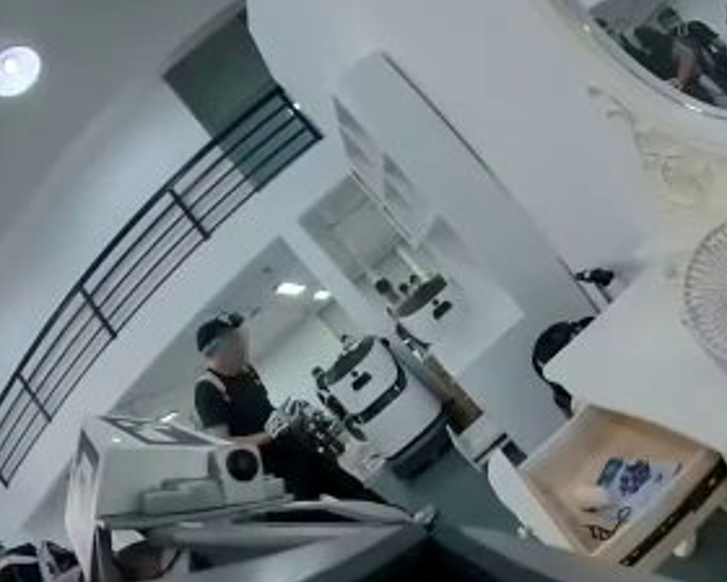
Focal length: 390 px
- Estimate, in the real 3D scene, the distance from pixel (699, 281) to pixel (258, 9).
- About 325 centimetres.
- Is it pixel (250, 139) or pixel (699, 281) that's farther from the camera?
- Pixel (250, 139).
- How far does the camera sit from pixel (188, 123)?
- About 422 centimetres.
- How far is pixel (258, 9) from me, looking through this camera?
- About 259 centimetres.
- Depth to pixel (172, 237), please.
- About 420 centimetres.
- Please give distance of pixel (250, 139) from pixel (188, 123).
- About 81 centimetres.
